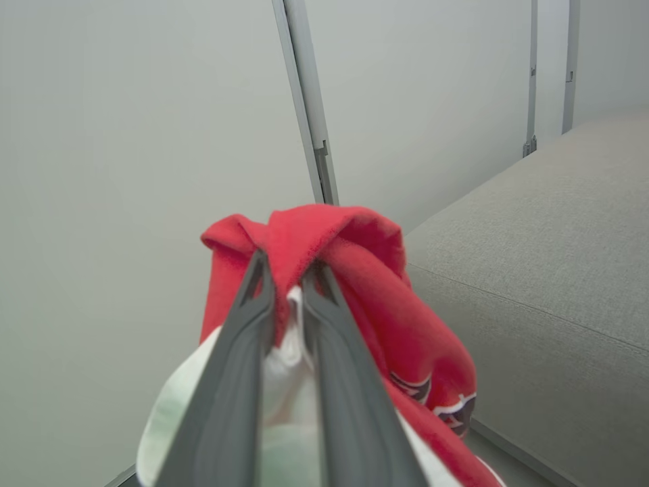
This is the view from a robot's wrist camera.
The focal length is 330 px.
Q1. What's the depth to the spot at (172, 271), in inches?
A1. Around 22.5 inches.

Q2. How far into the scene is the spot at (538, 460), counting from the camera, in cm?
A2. It's 45.7 centimetres away.

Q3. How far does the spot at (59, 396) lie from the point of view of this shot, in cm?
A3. I'd estimate 48.9 centimetres.

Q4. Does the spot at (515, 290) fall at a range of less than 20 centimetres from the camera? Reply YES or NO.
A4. NO

